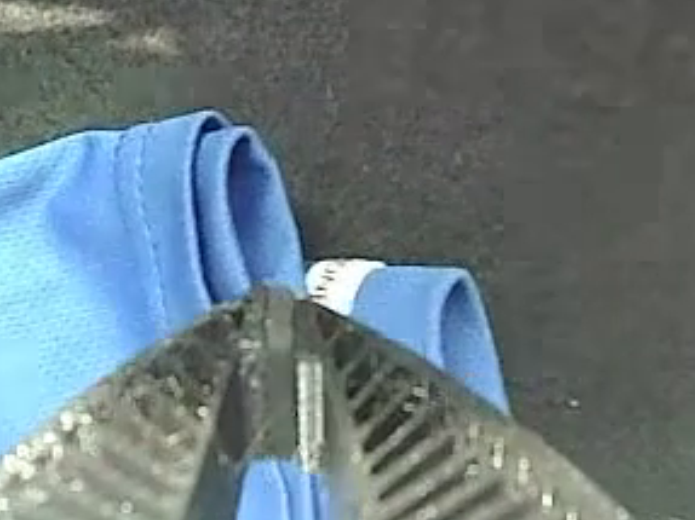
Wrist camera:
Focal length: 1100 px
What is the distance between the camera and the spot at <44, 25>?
The camera is 0.212m from the spot at <44, 25>.

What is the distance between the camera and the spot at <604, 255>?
The camera is 0.201m from the spot at <604, 255>.

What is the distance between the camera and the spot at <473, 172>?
The camera is 0.204m from the spot at <473, 172>.

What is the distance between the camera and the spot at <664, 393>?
The camera is 0.199m from the spot at <664, 393>.

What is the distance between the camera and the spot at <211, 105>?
The camera is 0.209m from the spot at <211, 105>.

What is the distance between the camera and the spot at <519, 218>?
The camera is 0.203m from the spot at <519, 218>.

